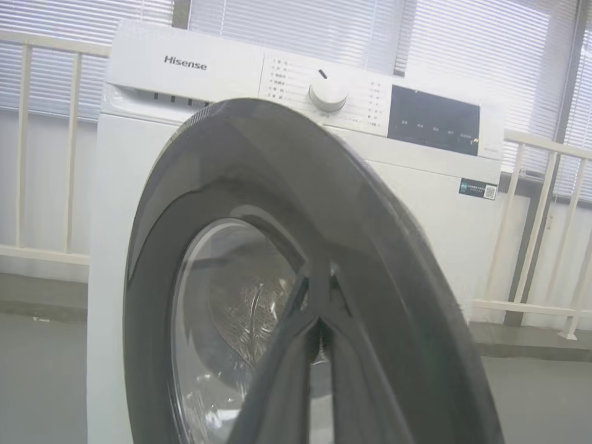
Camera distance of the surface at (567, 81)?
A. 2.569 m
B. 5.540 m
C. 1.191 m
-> C.
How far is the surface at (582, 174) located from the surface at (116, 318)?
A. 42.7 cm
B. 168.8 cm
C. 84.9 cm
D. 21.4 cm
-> B.
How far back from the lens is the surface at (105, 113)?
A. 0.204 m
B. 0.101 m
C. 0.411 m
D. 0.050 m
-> C.
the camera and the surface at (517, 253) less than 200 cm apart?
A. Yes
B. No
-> A.
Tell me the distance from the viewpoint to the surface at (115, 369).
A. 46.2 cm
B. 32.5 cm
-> A.
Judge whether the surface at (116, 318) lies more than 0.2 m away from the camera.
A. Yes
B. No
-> A.
